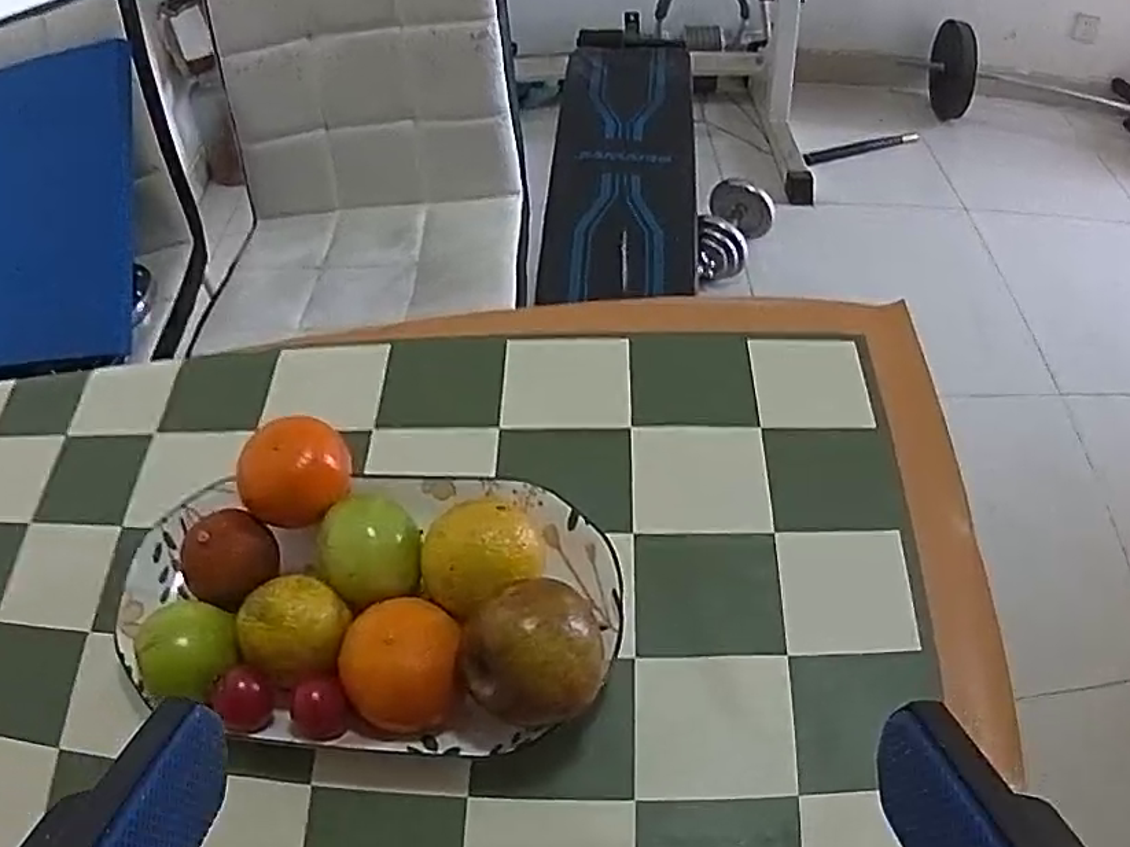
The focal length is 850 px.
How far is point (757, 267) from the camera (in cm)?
169.5
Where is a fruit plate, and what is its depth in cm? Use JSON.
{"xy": [581, 556], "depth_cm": 44.6}
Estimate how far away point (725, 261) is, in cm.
158.7
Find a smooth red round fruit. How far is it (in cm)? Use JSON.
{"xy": [321, 704], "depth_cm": 38.2}
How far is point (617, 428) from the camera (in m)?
0.520
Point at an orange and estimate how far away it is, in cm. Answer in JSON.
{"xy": [398, 650], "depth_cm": 37.9}
